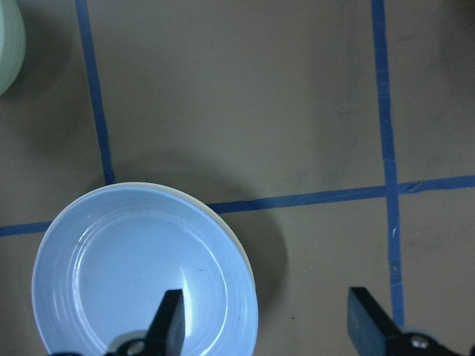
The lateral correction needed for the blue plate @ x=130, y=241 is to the left.
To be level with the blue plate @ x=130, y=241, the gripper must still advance 14.5 cm.
